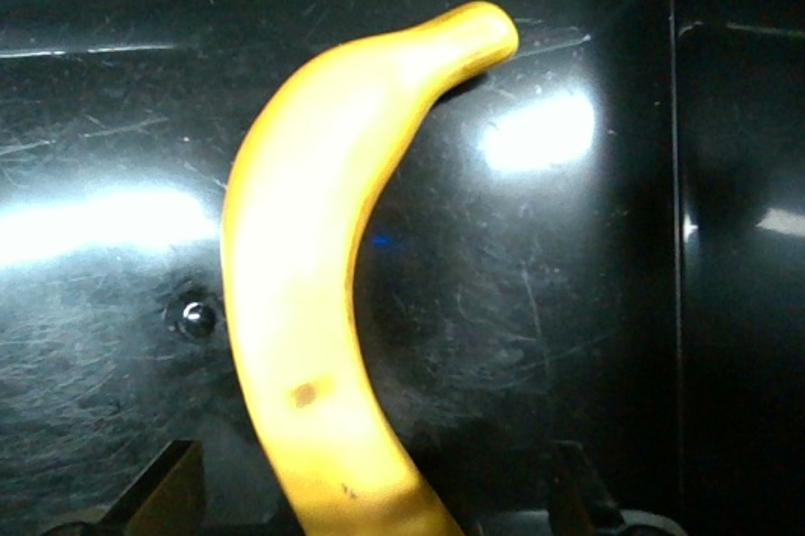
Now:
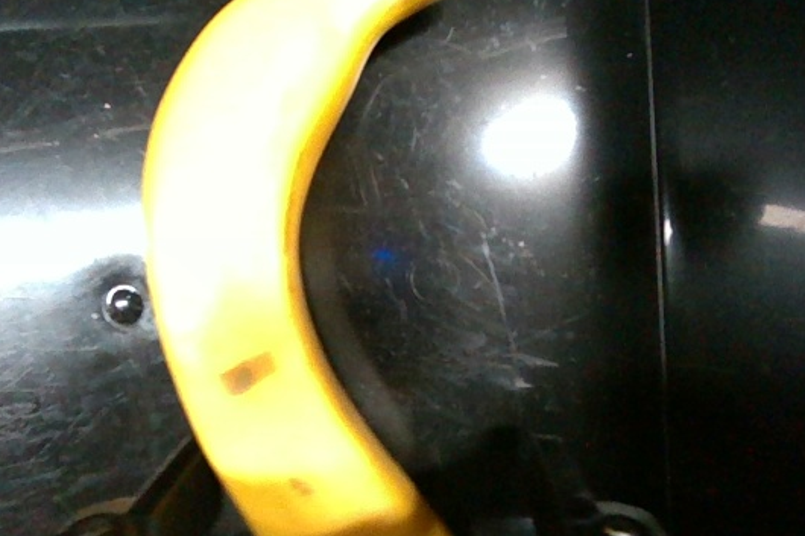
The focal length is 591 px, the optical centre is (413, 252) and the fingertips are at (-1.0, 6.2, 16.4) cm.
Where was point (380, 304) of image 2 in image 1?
[430, 322]
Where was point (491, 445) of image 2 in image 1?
[518, 450]
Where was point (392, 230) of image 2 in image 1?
[442, 256]
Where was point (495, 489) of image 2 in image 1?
[513, 487]
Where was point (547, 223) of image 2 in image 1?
[580, 253]
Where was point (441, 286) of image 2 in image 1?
[484, 307]
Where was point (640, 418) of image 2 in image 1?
[656, 424]
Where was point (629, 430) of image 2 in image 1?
[647, 435]
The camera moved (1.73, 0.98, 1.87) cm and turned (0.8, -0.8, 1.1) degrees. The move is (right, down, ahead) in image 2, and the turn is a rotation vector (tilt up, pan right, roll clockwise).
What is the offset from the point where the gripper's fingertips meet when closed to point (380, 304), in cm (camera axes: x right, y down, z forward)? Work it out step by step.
Same point in image 1: (430, 322)
Lens distortion: small
With the camera's turn undone = (430, 322) rotated by (-0.8, 0.8, -1.1) degrees = (440, 330)
Disparity in x = 440 − 380 = 60 px
Pixels from centre = 440 − 413 = 27 px
Depth = (focal length × move right − pixels from centre × move ahead) / disparity = (591 × 1.73 − 27 × 1.87) / 60 = (1022.43 − 50.49) / 60 = 971.94 / 60 = 16.2 cm
Right of the camera = (x − centre x) × depth / focal length = (380 − 413) × 16.2 / 591 = -0.9 cm
Down from the camera = (y − centre y) × depth / focal length = (304 − 252) × 16.2 / 591 = 1.4 cm
From the fingertips = (right, down, depth) − fingertips = (-0.9, 1.4, 16.2) − (-1.0, 6.2, 16.4) = (0.1, -4.8, -0.2) cm
If I closed now, would that point be between the fingertips? no
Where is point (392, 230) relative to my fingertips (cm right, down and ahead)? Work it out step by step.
Same point in image 1: (442, 256)
Lens distortion: small
With the camera's turn undone = (442, 256) rotated by (-0.8, 0.8, -1.1) degrees = (450, 264)
Disparity in x = 450 − 392 = 58 px
Pixels from centre = 450 − 413 = 37 px
Depth = (focal length × move right − pixels from centre × move ahead) / disparity = (591 × 1.73 − 37 × 1.87) / 58 = (1022.43 − 69.19) / 58 = 953.24 / 58 = 16.4 cm
Right of the camera = (x − centre x) × depth / focal length = (392 − 413) × 16.4 / 591 = -0.6 cm
Down from the camera = (y − centre y) × depth / focal length = (230 − 252) × 16.4 / 591 = -0.6 cm
From the fingertips = (right, down, depth) − fingertips = (-0.6, -0.6, 16.4) − (-1.0, 6.2, 16.4) = (0.4, -6.8, 0.0) cm
If I closed now, would that point be between the fingertips? no
